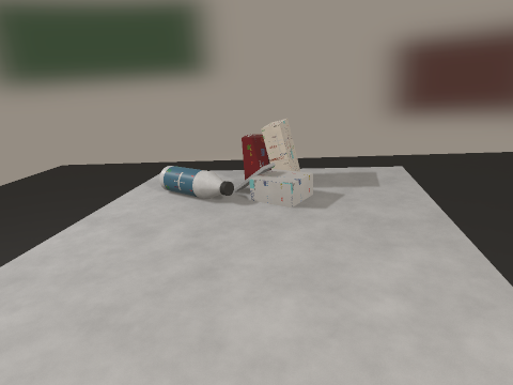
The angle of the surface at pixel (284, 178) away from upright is 89 deg.
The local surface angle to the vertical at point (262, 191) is 0 deg.
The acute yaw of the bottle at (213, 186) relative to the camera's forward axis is 50 deg.
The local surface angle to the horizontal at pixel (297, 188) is 89 deg.
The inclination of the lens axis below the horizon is 18 deg.
